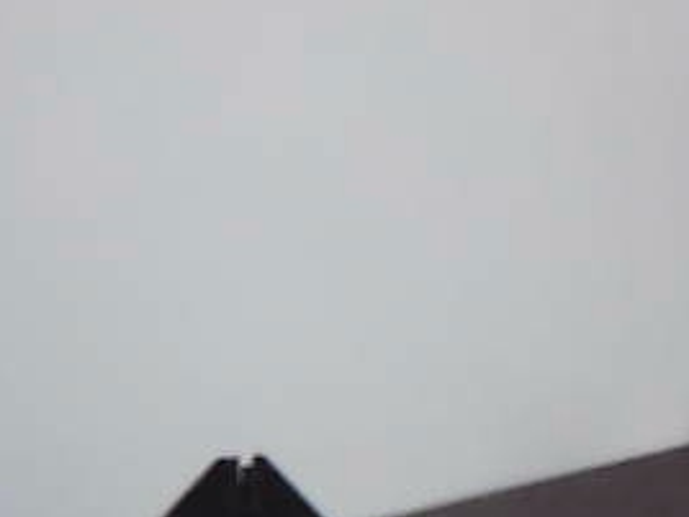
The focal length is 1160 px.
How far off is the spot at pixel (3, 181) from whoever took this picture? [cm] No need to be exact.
It's about 83 cm away.
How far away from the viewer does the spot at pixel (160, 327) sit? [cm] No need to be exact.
The camera is 86 cm from the spot at pixel (160, 327).
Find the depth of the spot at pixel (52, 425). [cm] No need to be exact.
Around 88 cm.
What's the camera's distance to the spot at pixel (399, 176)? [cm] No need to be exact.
83 cm.
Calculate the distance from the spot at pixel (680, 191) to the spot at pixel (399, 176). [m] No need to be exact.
Approximately 0.19 m.
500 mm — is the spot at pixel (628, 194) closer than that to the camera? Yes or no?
no
